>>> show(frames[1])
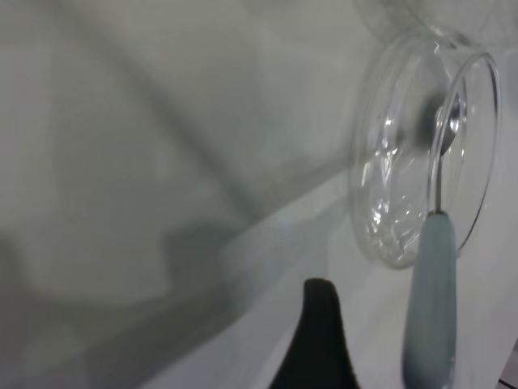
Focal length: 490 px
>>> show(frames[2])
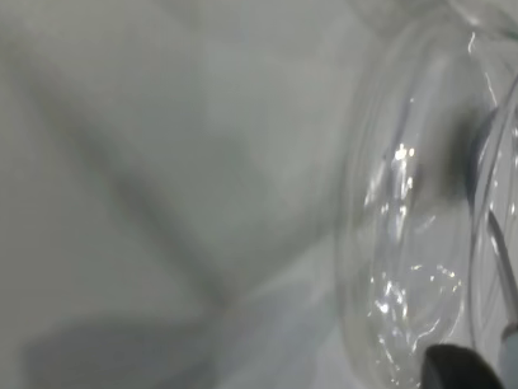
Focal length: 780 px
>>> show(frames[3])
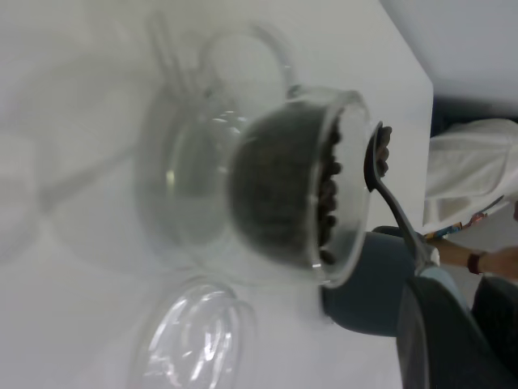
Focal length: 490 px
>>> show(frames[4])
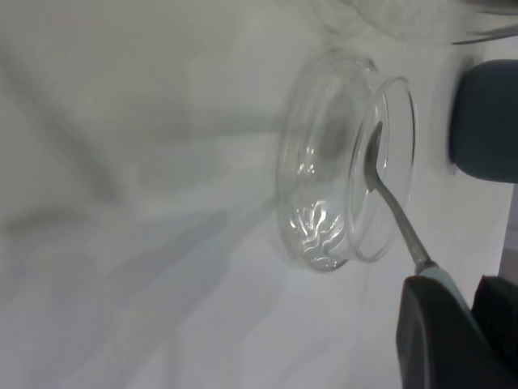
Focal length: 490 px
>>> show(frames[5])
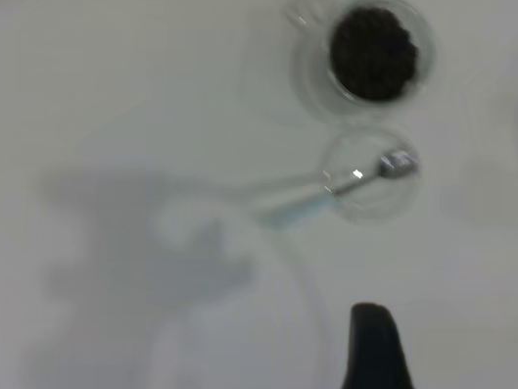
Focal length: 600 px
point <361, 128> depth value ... 53.1 centimetres
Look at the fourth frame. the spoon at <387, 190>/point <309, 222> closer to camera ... point <309, 222>
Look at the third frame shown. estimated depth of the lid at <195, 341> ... 27.0 centimetres
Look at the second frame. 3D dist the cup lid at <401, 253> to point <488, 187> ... 5.9 centimetres
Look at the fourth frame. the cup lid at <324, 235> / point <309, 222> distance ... 1.8 centimetres
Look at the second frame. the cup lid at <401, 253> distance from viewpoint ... 18.7 centimetres
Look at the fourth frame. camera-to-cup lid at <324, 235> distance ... 22.5 centimetres
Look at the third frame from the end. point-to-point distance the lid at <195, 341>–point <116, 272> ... 7.8 centimetres
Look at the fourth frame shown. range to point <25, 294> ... 10.6 centimetres
